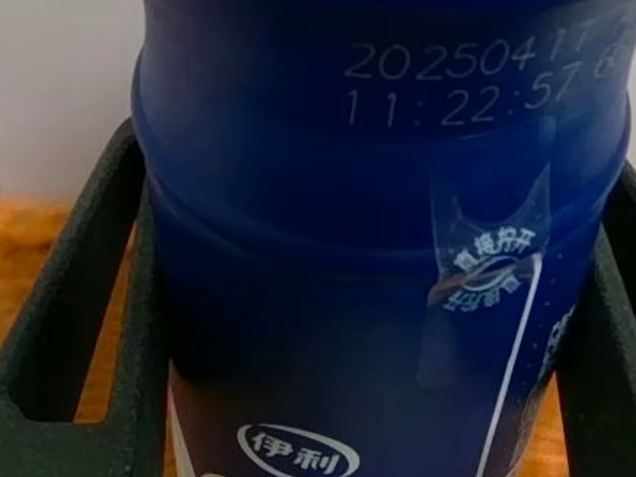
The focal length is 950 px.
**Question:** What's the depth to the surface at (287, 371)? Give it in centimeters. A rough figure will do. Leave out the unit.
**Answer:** 9

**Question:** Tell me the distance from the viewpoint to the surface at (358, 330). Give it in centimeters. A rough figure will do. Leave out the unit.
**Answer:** 8

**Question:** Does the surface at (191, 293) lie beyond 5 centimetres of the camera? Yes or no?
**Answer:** Yes

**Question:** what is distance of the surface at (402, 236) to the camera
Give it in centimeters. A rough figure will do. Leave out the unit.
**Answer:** 7

